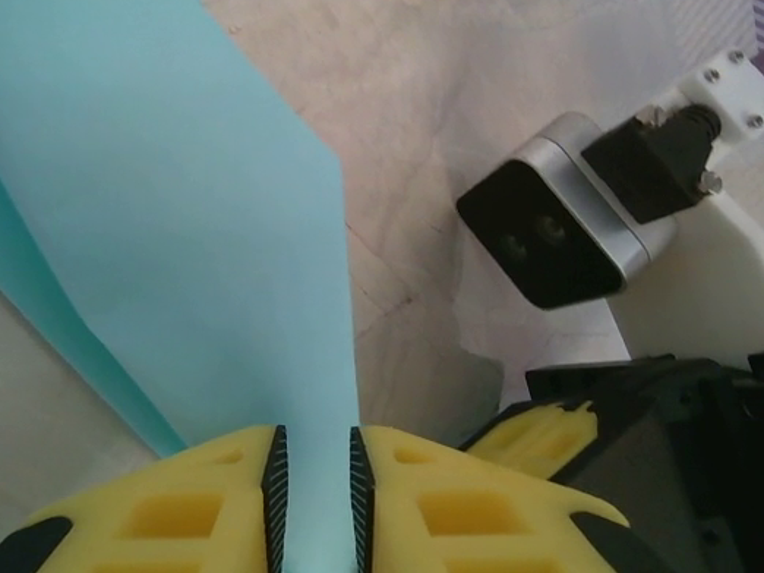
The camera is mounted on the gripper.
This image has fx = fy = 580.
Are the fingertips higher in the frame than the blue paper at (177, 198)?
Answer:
No.
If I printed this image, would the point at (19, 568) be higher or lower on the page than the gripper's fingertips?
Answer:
In the image, the point at (19, 568) appears lower than the gripper's fingertips.
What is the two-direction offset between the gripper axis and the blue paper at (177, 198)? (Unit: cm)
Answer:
Move 2.6 cm left and 3.1 cm up.
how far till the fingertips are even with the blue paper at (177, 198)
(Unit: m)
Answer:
0.033 m more.
